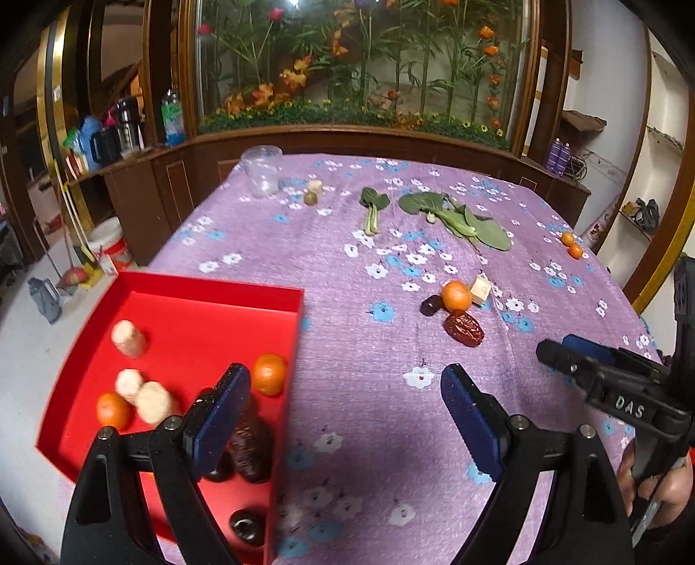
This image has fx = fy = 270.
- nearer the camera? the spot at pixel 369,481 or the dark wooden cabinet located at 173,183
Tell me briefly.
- The spot at pixel 369,481.
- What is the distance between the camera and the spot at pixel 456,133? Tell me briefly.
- About 1.160 m.
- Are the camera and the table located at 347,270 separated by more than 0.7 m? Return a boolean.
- false
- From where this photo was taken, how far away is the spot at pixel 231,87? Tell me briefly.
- Estimated at 0.972 m.
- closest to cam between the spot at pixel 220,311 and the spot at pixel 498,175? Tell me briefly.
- The spot at pixel 220,311.
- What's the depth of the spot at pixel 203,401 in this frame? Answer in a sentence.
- I'd say 0.079 m.
